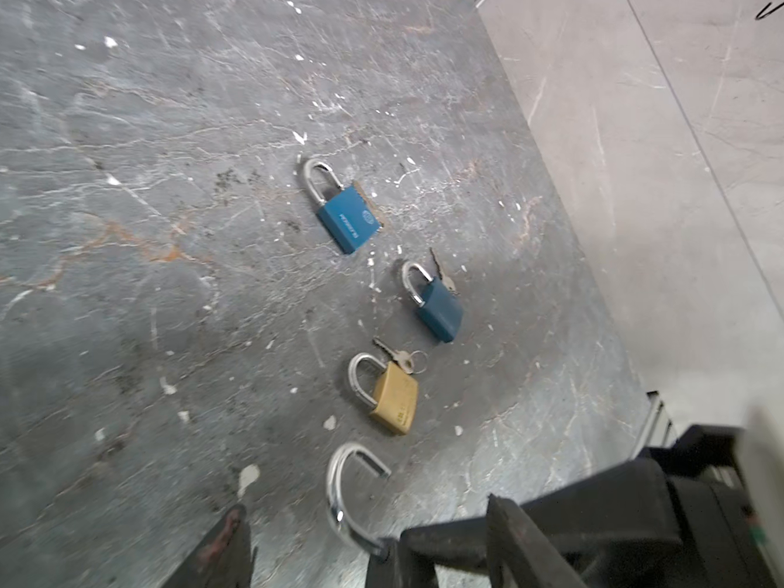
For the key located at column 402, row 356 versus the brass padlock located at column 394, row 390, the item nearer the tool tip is the brass padlock.
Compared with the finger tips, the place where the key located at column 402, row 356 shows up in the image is higher.
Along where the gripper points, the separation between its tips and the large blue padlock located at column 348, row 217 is 0.20 m.
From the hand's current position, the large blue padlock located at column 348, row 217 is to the left.
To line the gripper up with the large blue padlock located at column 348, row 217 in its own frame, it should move 0.01 m left and 0.02 m up.
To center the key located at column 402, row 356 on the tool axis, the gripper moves 0.02 m right and 0.06 m down.
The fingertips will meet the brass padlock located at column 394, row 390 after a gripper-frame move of 0.02 m right, 0.06 m down and 0.13 m forward.
